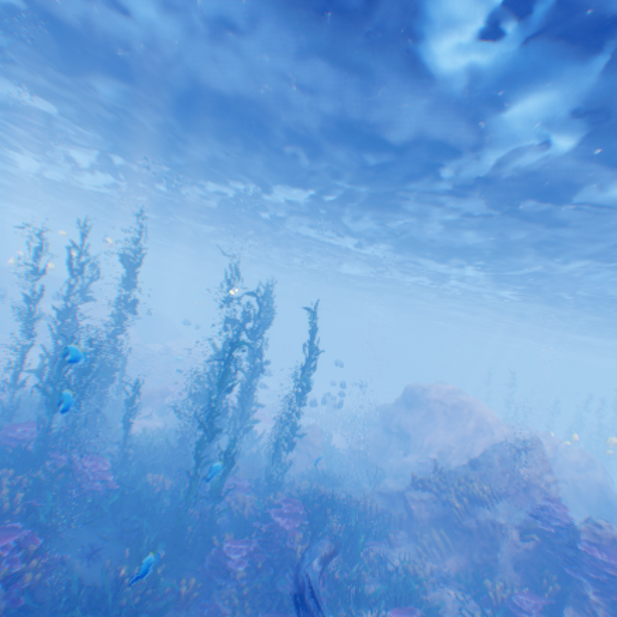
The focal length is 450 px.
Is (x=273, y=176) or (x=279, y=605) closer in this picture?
(x=279, y=605)

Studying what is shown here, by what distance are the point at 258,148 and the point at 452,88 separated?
8639 mm

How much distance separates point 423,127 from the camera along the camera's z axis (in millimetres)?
12794

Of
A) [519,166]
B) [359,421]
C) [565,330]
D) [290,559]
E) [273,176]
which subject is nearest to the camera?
[290,559]

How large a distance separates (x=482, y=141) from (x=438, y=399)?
14.8 metres

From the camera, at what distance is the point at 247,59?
1211 cm

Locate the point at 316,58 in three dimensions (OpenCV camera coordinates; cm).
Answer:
(26, -594, 1120)

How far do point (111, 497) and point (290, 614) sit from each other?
17.8 ft

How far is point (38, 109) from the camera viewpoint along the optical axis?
780 inches

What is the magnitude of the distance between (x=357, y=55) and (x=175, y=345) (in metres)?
30.1

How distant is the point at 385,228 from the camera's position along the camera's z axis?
918 inches

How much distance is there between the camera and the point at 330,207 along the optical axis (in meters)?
22.3

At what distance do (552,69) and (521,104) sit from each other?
54.4 inches

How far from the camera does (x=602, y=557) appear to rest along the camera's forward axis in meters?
9.26

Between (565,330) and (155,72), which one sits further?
(565,330)

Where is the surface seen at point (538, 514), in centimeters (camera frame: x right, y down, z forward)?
(612, 547, 1106)

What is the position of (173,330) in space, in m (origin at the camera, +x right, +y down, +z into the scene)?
(-13.75, 2.45, 48.75)

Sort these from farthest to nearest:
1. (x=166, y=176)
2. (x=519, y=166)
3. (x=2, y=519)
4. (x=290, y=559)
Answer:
1. (x=166, y=176)
2. (x=519, y=166)
3. (x=290, y=559)
4. (x=2, y=519)

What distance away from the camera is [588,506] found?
1874cm

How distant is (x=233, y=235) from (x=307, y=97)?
23257 millimetres

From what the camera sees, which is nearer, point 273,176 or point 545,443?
point 273,176

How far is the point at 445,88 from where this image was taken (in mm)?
10802

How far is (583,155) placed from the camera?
38.8ft
